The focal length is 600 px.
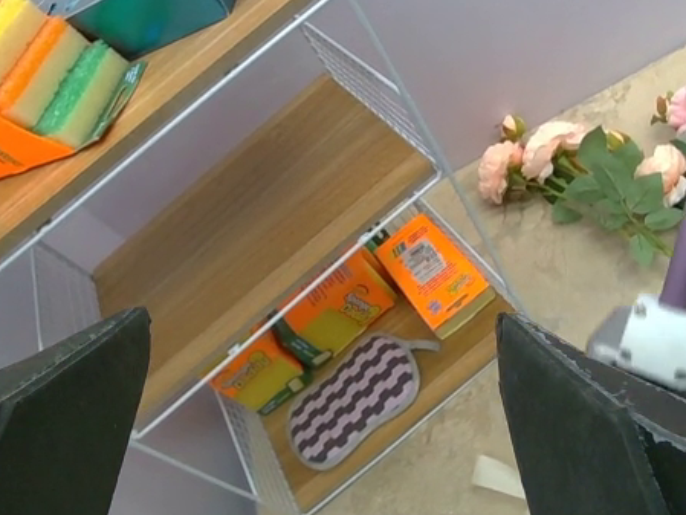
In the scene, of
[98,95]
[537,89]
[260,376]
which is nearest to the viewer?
[98,95]

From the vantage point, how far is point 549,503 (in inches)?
4.38

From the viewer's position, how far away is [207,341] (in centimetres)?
43.5

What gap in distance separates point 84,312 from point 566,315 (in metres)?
0.440

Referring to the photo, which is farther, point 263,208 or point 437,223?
point 437,223

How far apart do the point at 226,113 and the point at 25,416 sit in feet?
1.809

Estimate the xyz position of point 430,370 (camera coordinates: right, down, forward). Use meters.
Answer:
(0.088, 0.113, 0.605)

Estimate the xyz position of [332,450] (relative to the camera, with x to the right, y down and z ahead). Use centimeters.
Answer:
(-1.0, 18.8, 59.3)

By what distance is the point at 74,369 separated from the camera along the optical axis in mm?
108

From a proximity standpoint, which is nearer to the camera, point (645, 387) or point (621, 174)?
point (645, 387)

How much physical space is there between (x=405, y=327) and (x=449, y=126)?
0.243 metres

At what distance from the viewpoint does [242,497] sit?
68.5 cm

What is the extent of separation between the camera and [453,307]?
1.882 feet

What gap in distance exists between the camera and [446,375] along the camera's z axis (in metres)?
0.595

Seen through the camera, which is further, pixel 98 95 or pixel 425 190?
pixel 425 190

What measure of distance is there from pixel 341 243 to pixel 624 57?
47.1 centimetres

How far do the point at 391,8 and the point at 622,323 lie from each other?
49.2cm

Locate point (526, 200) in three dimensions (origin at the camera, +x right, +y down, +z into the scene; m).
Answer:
(0.209, -0.065, 0.672)

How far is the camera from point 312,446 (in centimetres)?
60.4

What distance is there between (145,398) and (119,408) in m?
0.328

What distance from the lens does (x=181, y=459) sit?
2.047 feet

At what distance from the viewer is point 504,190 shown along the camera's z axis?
0.654m

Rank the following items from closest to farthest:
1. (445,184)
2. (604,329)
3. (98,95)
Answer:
(604,329) → (98,95) → (445,184)
